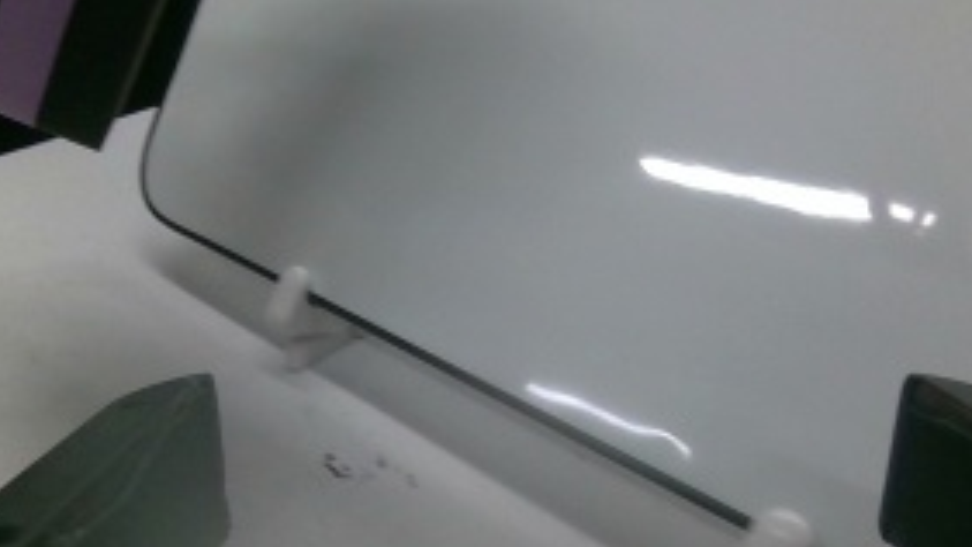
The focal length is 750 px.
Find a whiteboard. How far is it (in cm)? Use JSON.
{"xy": [710, 181], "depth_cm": 17.8}
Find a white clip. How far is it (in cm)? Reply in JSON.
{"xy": [313, 334], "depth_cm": 25.7}
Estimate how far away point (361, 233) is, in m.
0.240
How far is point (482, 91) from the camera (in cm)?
22.2
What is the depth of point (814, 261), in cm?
16.3
